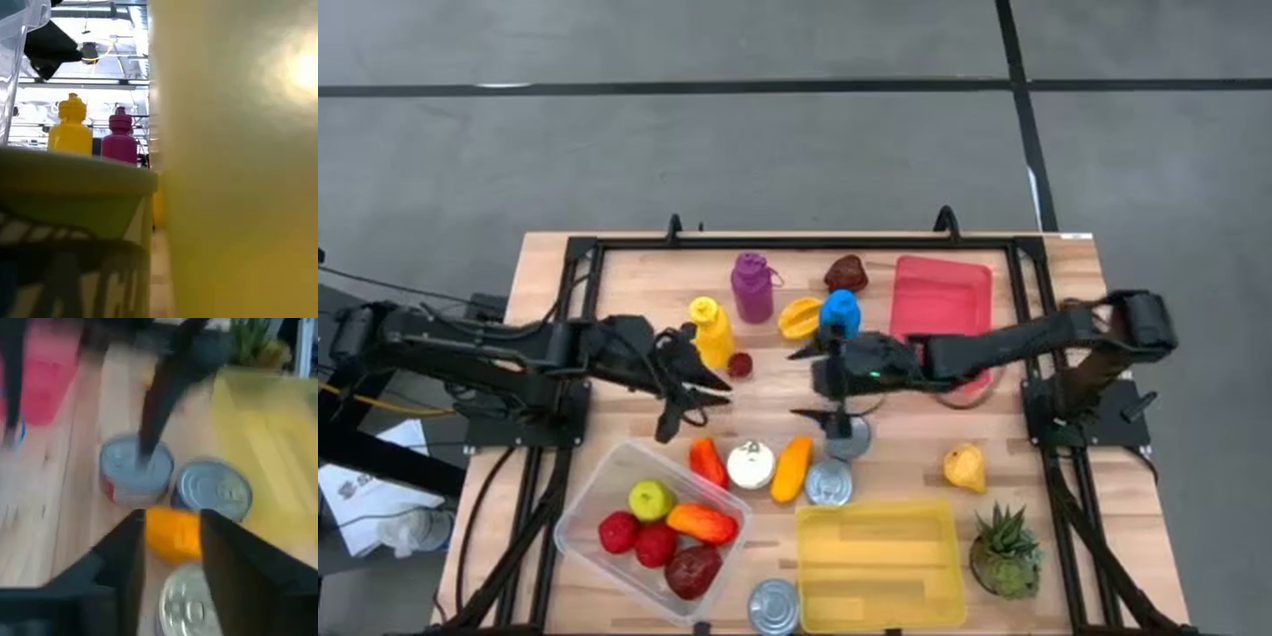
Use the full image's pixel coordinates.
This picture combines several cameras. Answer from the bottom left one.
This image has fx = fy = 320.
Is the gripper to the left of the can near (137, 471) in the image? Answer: Nope
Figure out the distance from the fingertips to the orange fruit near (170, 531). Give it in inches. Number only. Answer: 7.2
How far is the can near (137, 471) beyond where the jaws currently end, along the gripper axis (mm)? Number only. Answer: 230
